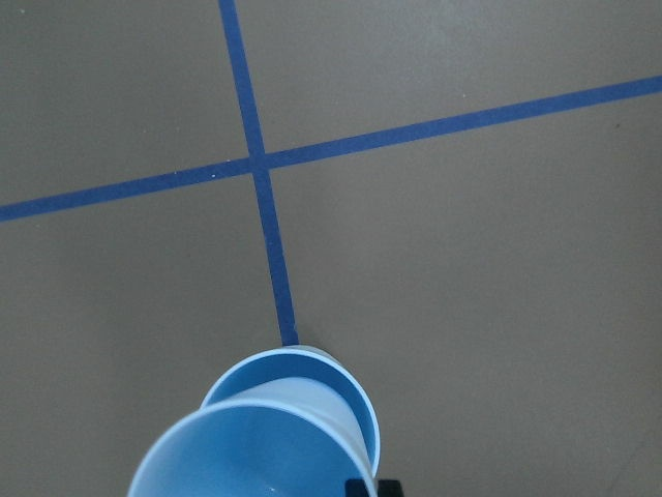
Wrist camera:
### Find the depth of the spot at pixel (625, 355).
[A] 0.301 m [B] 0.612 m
A

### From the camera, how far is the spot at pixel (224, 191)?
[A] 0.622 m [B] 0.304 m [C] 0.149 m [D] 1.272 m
B

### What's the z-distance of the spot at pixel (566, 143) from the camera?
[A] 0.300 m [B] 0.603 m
A

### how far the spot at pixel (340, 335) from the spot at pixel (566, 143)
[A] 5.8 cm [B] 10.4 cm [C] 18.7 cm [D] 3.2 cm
C

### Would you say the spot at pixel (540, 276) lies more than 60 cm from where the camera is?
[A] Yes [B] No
B

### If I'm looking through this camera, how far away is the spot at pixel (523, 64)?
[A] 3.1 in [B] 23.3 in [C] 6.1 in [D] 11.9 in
D

